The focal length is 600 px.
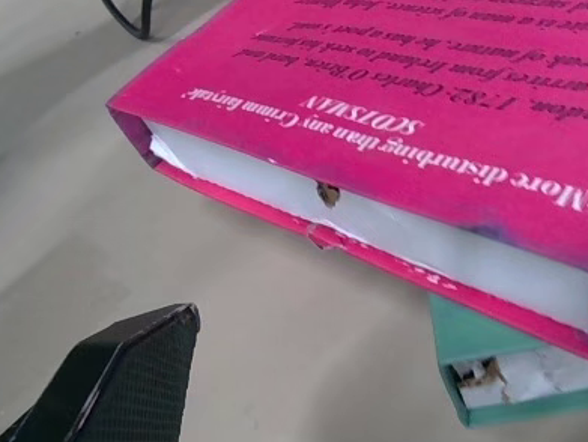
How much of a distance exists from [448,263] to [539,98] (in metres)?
0.039

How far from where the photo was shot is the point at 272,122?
0.492 feet

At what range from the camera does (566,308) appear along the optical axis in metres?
0.107

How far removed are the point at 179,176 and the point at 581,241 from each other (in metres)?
0.137

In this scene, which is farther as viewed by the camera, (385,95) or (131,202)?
(131,202)

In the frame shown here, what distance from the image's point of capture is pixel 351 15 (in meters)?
0.173

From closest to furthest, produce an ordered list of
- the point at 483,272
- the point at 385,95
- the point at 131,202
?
the point at 483,272 < the point at 385,95 < the point at 131,202

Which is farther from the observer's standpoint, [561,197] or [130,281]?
[130,281]

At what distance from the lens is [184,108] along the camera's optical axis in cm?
17.1

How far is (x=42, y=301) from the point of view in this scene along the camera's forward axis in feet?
0.770

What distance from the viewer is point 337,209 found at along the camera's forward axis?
14.3cm

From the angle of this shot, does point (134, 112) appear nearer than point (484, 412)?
No

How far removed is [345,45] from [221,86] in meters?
0.037

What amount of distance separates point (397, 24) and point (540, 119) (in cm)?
5.9

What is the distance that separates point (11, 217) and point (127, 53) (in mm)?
126

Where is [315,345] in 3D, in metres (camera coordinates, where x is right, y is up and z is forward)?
(0.006, -0.036, 0.169)

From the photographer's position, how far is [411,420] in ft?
0.465

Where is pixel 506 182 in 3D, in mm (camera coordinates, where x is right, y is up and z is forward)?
(39, 7, 107)

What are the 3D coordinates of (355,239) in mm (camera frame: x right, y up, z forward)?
(16, -5, 148)

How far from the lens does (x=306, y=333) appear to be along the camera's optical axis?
0.568 ft

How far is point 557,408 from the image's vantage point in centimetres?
12.8

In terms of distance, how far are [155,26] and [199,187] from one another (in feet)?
0.705

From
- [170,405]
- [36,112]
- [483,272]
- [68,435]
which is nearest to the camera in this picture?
[68,435]
